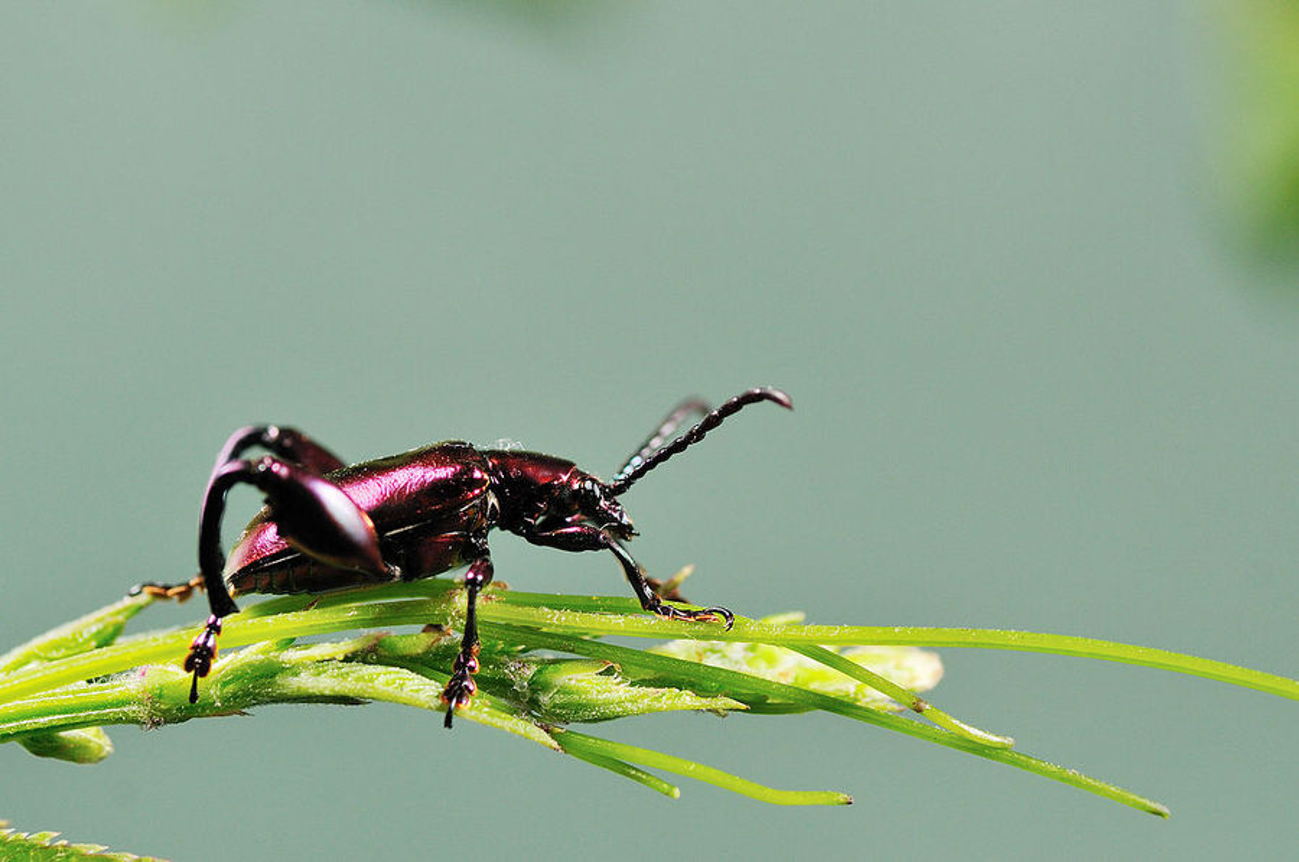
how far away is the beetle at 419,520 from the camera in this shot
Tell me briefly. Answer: Estimated at 6.6cm.
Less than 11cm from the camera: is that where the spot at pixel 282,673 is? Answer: yep
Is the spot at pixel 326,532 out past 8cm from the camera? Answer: nope
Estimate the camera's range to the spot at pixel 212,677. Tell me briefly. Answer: 5.1cm or so.
